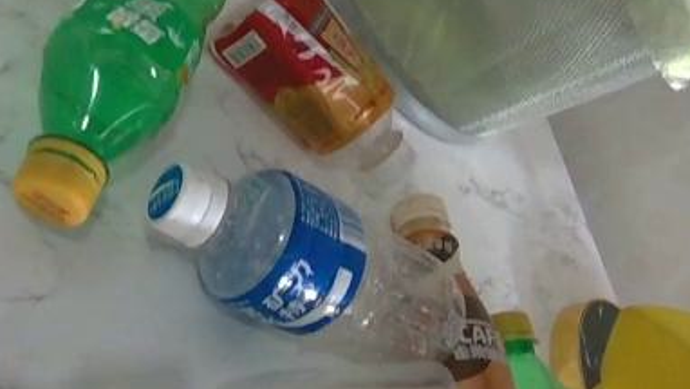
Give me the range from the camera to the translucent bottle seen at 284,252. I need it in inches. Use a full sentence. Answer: From the viewpoint of this photo, the translucent bottle seen at 284,252 is 11.1 inches away.
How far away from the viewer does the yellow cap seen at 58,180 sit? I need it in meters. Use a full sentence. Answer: The distance between the lens and the yellow cap seen at 58,180 is 0.251 meters.
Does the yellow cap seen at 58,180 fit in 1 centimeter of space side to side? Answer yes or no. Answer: No.
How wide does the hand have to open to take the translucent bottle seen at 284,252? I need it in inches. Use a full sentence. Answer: The translucent bottle seen at 284,252 is approximately 2.3 inches in width.
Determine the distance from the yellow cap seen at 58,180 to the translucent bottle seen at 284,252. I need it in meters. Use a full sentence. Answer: A straight line from the yellow cap seen at 58,180 to the translucent bottle seen at 284,252 would be 0.094 meters long.
